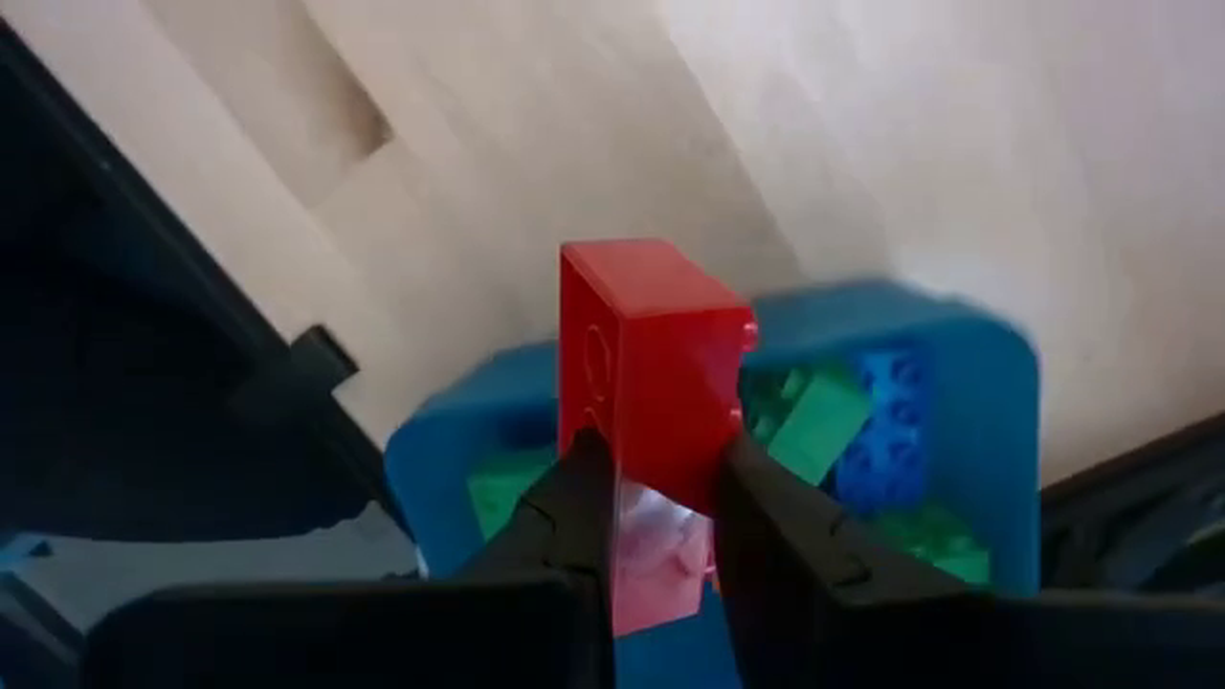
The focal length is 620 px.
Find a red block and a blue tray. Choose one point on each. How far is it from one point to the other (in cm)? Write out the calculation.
Red block: at (647, 345), depth ~ 8.8 cm
Blue tray: at (998, 391), depth ~ 17.9 cm
Offset in the image plane ~ 10.8 cm
Depth offset = 17.9 - 8.8 = 9.1 cm
Straight-line distance = sqrt(offset in the image plane**2 + depth offset**2) = sqrt(10.8**2 + 9.1**2) = 14.1 cm
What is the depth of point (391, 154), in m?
0.216
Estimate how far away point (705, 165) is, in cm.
20.8
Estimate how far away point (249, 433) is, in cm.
26.5
